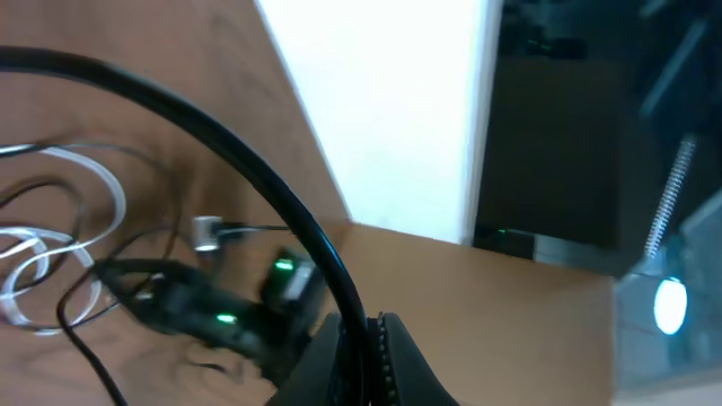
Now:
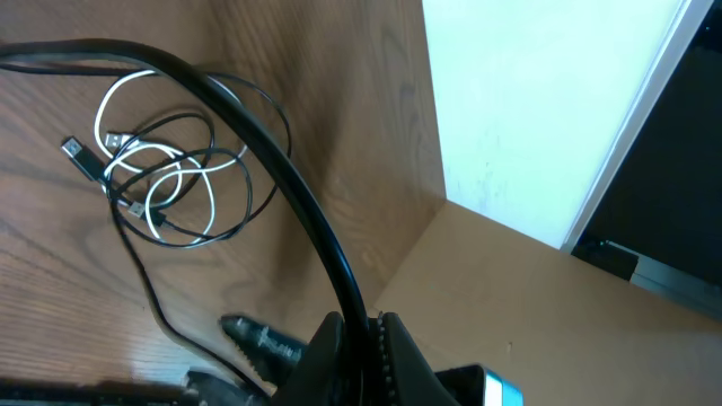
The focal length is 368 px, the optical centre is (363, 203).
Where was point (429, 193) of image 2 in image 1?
[335, 220]
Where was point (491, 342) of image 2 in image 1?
[422, 345]
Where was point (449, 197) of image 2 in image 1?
[354, 219]
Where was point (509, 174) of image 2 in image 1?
[399, 186]
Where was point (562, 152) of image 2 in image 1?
[435, 159]
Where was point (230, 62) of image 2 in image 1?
[83, 131]
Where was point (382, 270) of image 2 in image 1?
hidden
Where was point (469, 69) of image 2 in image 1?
[337, 100]
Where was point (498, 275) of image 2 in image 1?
[415, 281]
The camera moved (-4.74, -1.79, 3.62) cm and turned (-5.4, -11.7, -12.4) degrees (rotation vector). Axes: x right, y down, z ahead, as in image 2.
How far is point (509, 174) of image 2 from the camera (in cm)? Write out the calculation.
In image 1: (399, 186)
Lens distortion: small
Corrected for the turn = (399, 186) rotated by (5.4, 11.7, 12.4) degrees = (484, 167)
Shift in x = 484 − 509 = -25 px
Pixels from centre = 484 − 363 = 121 px
Depth = (focal length × move right − pixels from centre × move ahead) ÷ shift = (368 × (-4.74) − 121 × 3.62) ÷ (-25) = (-1744.32 − 438.02) ÷ (-25) = -2182.34 ÷ (-25) = 87.3 cm
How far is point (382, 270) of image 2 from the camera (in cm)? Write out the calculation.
In image 1: hidden, so can't triangulate
Depth by eye ≈ 100.2 cm
